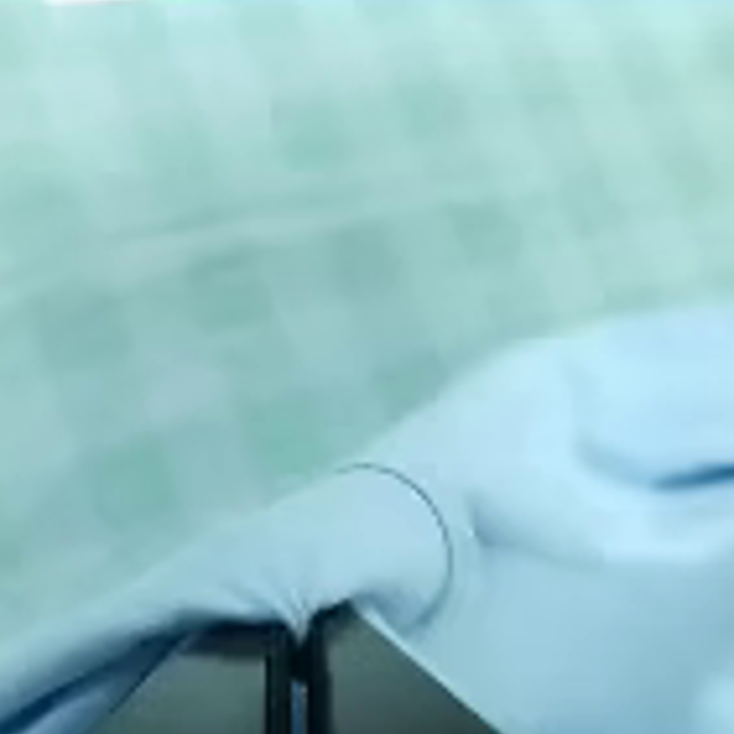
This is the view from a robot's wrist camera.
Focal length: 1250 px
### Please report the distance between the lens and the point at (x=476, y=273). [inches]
27

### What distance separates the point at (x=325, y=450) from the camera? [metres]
0.60

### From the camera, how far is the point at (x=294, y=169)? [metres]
0.65

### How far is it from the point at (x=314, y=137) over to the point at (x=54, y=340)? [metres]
0.19

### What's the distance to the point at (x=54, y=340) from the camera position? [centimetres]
57

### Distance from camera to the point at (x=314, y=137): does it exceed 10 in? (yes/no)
Yes

